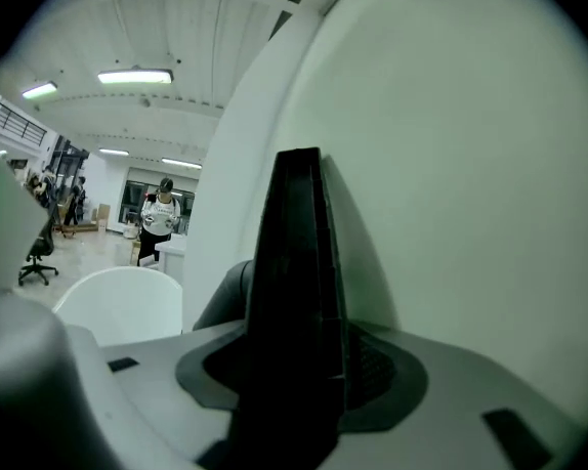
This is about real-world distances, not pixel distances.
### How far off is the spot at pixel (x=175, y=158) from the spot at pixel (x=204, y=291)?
4.913 m.

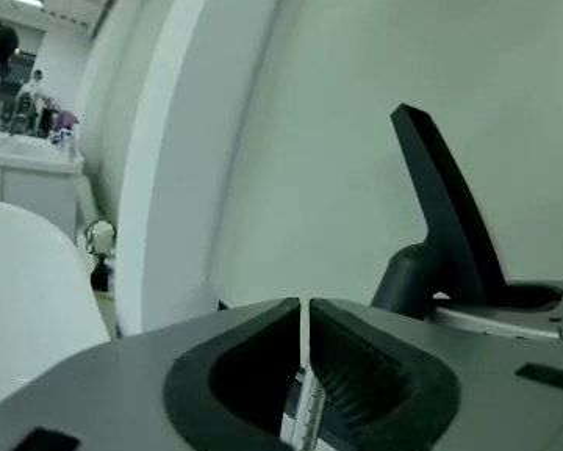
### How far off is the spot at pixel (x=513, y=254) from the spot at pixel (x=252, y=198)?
0.417 m.

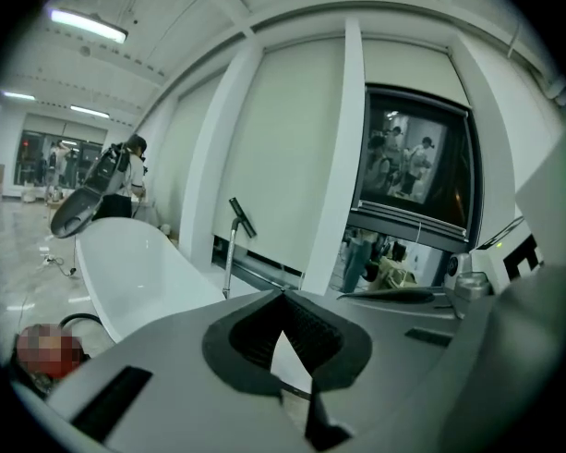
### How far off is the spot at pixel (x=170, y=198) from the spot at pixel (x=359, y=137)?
2.005 m.

